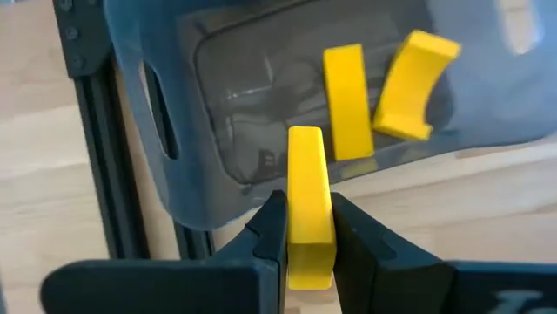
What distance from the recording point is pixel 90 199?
0.758 ft

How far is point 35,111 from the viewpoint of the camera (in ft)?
0.767

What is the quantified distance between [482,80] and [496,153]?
54mm

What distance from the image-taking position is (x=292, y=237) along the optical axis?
0.265 feet

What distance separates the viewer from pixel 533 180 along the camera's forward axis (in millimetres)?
200

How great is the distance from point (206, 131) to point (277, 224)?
0.158m

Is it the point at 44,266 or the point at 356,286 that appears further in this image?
the point at 44,266

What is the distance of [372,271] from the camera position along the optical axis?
0.066m

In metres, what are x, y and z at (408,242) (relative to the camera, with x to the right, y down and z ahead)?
(0.031, 0.020, 0.067)

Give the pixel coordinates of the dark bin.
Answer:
(175, 166)

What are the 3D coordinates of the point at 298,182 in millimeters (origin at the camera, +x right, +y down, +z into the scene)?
(6, 8, 98)

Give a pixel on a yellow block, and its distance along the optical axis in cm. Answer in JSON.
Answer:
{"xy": [309, 205], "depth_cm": 9.0}

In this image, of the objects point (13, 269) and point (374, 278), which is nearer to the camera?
point (374, 278)

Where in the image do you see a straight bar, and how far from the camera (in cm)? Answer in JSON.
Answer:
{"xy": [347, 100], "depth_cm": 19.1}

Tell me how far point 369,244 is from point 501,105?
0.657 ft

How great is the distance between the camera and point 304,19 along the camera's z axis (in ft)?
0.687

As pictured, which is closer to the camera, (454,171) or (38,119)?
(454,171)

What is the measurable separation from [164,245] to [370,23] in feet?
0.759

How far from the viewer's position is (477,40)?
20.0 centimetres

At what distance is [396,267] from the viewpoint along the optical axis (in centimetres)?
5.7
